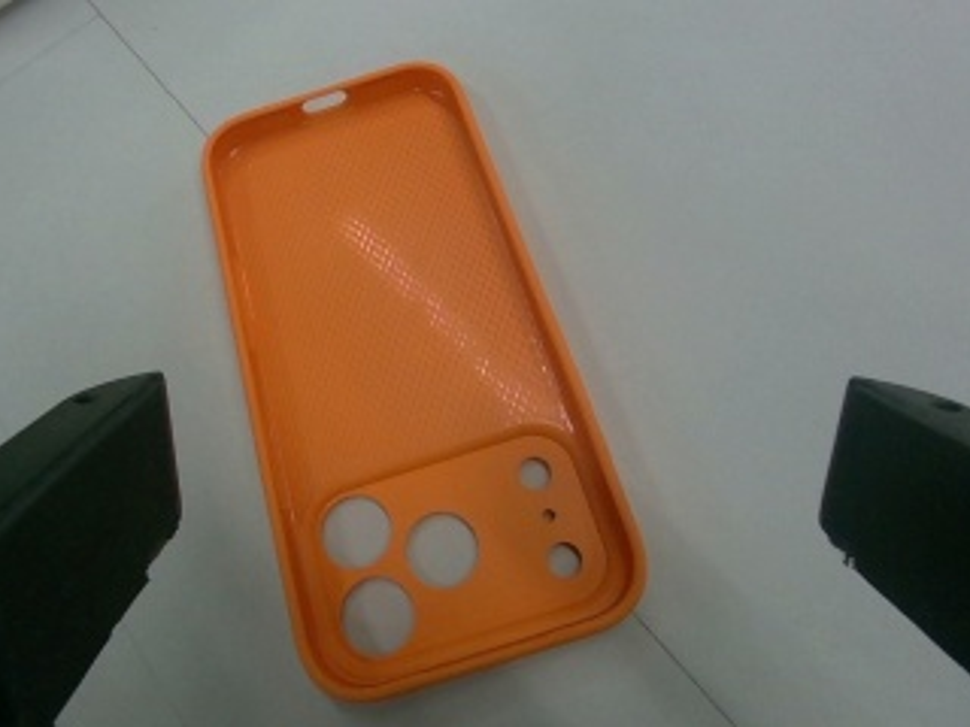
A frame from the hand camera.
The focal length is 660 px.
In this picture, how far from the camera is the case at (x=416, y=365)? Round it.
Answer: 16 centimeters
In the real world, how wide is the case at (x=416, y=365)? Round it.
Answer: 8 centimeters
